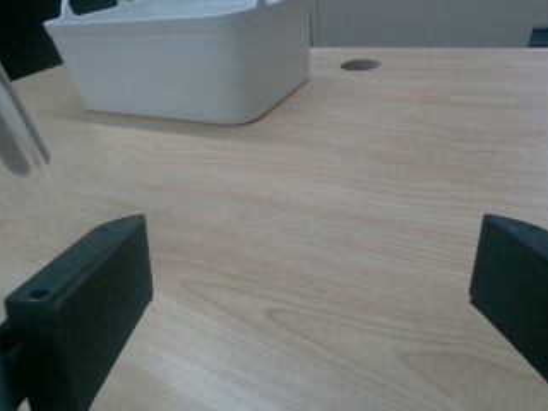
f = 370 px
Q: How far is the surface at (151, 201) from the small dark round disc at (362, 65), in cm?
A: Roughly 32.2 centimeters in a straight line.
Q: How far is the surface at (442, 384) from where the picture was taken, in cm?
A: Roughly 13.2 centimeters.
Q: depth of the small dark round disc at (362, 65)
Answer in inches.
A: Approximately 17.9 inches.
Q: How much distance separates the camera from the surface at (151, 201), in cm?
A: Around 25.6 centimeters.
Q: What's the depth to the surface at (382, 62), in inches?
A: Its depth is about 17.8 inches.
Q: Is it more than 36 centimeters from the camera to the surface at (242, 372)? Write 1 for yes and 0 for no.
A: 0
